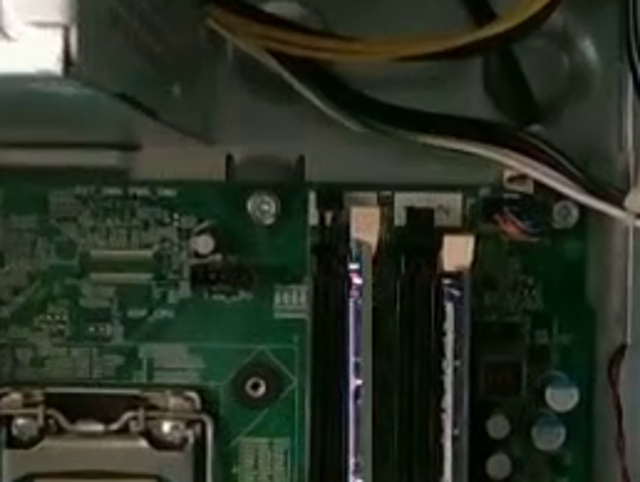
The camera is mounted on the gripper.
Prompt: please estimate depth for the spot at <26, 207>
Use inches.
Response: 9.4 in.

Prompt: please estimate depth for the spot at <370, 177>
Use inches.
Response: 9.6 in.

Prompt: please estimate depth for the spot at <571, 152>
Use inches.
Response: 9.8 in.

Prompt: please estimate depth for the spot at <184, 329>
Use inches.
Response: 9.4 in.

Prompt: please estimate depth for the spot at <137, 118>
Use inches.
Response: 6.0 in.

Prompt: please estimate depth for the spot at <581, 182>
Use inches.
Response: 9.0 in.

